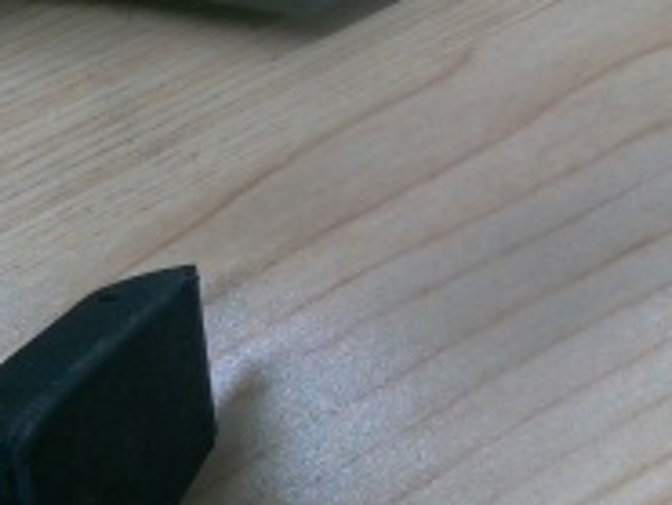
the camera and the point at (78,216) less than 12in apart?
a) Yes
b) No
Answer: a) Yes
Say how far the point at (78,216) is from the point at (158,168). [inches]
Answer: 0.6in
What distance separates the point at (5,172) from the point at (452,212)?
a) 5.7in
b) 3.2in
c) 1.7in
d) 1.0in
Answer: b) 3.2in
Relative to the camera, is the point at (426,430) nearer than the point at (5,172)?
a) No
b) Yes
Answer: b) Yes
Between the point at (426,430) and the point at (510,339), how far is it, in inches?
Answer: 0.7in
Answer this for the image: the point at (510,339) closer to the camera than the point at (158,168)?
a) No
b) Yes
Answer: b) Yes
